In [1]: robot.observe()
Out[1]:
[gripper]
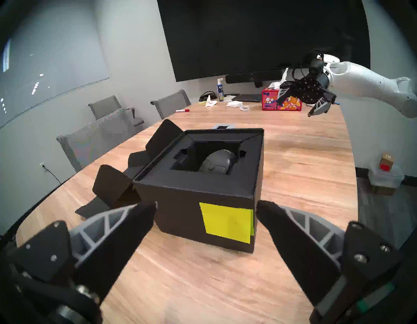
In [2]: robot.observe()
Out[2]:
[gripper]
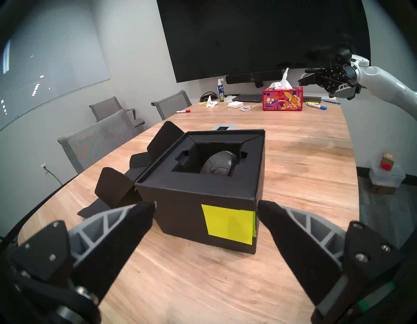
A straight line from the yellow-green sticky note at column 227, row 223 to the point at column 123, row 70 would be 2587 mm long.
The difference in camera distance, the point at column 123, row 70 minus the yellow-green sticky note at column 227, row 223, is 1810 mm.
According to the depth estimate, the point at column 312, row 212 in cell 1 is 325 mm from the camera.
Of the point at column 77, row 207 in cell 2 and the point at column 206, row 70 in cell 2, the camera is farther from the point at column 206, row 70 in cell 2.
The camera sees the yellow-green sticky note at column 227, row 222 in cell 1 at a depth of 237 mm.
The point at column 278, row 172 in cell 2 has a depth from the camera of 460 mm.
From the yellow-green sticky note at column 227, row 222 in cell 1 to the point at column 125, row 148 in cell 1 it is 789 mm.
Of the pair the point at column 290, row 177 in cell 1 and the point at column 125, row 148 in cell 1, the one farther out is the point at column 125, row 148 in cell 1.
